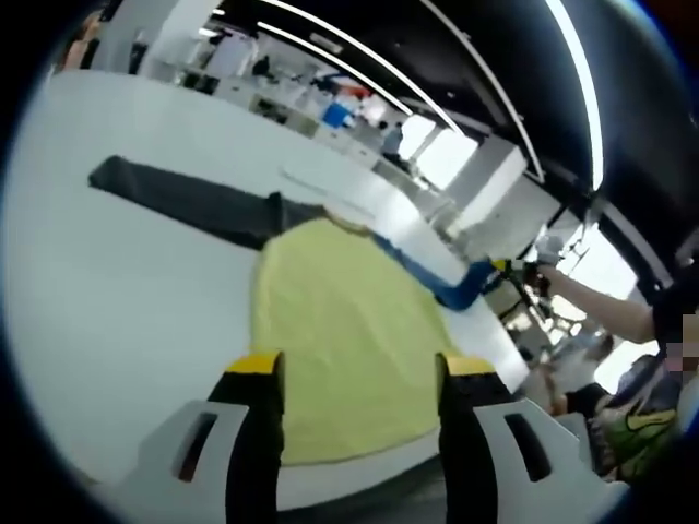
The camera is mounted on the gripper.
Q: which one is more distant the dark grey sleeve at x=186, y=197 or the blue sleeve at x=431, y=278
A: That's the blue sleeve.
Q: What distance separates the surface at x=331, y=69 from the camera?
A: That's 454.1 centimetres.
Q: What depth does the camera see the surface at x=265, y=334 at?
A: That's 19.9 centimetres.
